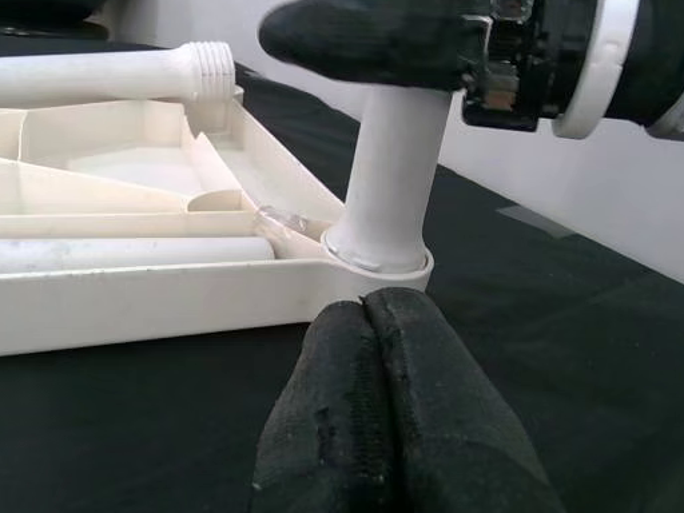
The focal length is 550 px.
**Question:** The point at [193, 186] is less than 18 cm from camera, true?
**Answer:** nope

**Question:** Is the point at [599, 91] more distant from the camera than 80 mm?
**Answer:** yep

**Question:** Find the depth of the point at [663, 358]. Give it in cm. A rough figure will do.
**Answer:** About 32 cm from the camera.

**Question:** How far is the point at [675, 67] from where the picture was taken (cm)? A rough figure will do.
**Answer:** I'd say 17 cm.

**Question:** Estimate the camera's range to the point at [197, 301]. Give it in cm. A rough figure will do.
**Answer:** The depth is 22 cm.

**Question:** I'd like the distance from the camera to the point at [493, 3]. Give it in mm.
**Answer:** Close to 173 mm.

